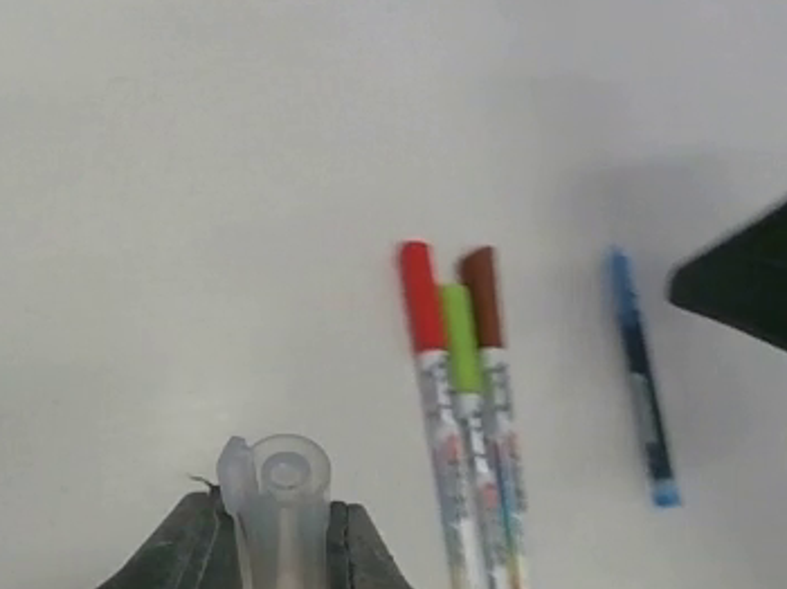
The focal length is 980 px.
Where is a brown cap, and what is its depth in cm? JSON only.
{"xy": [480, 264], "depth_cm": 37.1}
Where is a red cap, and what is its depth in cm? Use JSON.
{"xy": [412, 255], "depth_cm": 35.4}
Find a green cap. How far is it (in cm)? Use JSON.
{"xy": [459, 320], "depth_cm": 35.7}
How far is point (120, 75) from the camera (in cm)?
31.5
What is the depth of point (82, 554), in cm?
27.2
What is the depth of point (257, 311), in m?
0.322
